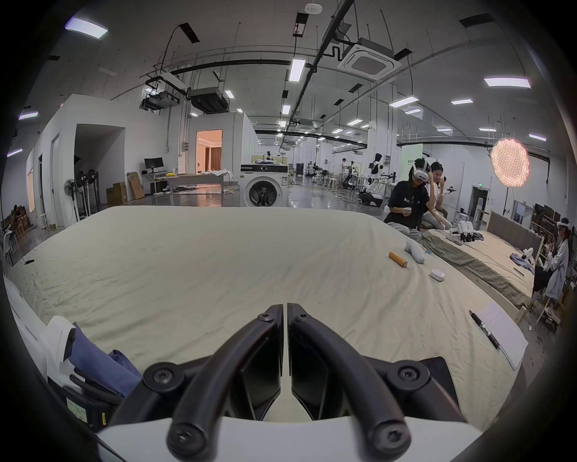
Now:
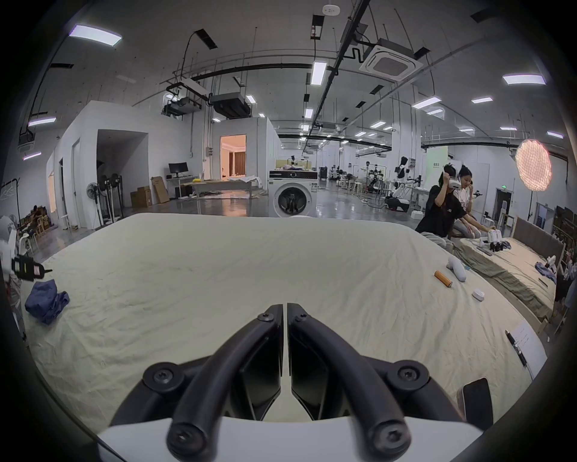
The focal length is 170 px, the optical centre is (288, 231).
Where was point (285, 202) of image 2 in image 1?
[257, 196]
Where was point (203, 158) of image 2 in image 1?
[179, 153]
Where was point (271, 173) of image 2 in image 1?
[243, 167]
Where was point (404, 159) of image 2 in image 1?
[378, 155]
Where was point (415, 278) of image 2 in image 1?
[365, 257]
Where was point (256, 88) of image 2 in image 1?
[235, 84]
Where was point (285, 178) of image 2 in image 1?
[256, 172]
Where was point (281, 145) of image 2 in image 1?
[258, 141]
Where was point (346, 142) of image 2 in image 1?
[323, 138]
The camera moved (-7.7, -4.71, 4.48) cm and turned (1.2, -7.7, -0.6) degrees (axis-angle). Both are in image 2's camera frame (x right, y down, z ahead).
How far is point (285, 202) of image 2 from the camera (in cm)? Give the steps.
Match in image 1: (257, 196)
Lens distortion: small
Corrected for the turn = (257, 196) rotated by (-1.2, 7.7, 0.6) degrees = (281, 200)
Parallax in x = 281 - 285 = -4 px, too small to triangulate
Depth by eye ≈ 214.6 cm
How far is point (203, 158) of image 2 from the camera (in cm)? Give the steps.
Match in image 1: (179, 153)
Lens distortion: too large to triangulate
Depth by eye ≈ 563.4 cm
